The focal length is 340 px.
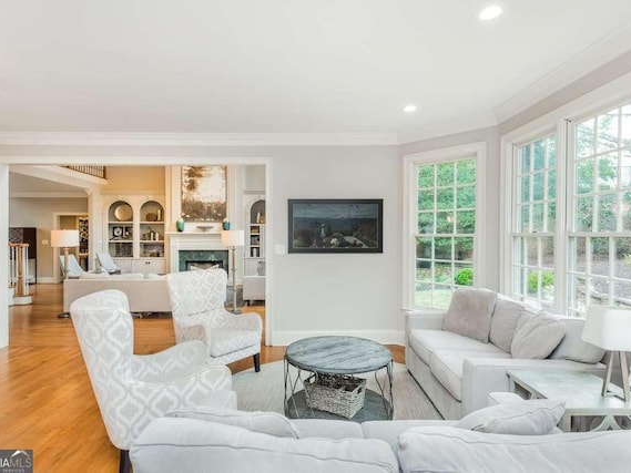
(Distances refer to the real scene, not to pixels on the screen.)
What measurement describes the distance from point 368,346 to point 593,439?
172 centimetres

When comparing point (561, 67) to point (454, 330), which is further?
point (454, 330)

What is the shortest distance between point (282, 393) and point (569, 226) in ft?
8.73

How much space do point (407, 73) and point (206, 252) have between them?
723cm

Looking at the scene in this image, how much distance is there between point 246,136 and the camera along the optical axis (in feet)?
13.4

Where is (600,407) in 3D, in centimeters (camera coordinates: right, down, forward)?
(133, 80, 156)

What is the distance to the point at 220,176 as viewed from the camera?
27.9ft

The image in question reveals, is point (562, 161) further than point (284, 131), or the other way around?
point (284, 131)

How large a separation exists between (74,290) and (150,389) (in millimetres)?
4899

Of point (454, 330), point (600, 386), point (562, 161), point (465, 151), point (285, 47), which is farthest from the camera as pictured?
point (465, 151)

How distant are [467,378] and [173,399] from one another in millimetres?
1722

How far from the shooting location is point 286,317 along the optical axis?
164 inches

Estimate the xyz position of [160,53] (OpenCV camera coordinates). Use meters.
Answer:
(-1.03, -1.21, 2.23)

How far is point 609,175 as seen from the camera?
2.24 metres

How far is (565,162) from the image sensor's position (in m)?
2.55

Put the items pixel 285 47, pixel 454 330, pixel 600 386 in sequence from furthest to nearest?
pixel 454 330, pixel 285 47, pixel 600 386

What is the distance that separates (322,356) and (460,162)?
106 inches

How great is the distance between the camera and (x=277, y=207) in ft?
13.7

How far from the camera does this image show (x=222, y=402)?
1565 millimetres

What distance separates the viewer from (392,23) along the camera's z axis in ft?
6.33

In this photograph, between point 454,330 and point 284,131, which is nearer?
point 454,330

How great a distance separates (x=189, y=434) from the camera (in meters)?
0.93

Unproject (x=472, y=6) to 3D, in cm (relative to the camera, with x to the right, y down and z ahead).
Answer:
(84, -123, 179)
